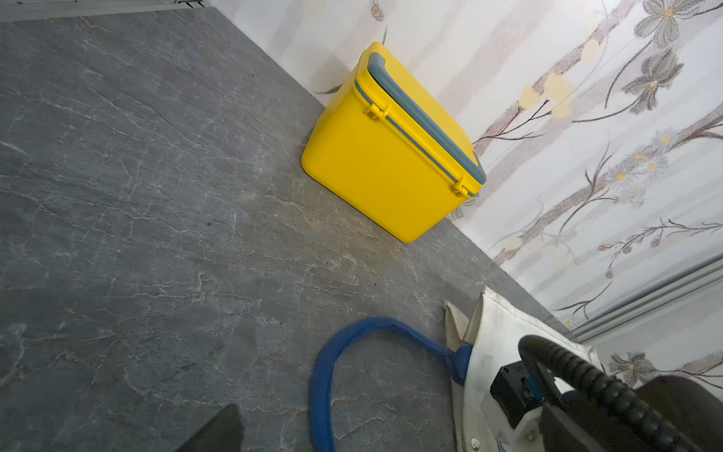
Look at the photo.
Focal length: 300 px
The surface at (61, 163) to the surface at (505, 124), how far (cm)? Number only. 64.2
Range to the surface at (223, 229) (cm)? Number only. 25.9
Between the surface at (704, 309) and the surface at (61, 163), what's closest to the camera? surface at (61, 163)
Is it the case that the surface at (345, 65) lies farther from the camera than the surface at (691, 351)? No.
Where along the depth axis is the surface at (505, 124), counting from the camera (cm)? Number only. 58.7
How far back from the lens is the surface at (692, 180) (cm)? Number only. 60.2
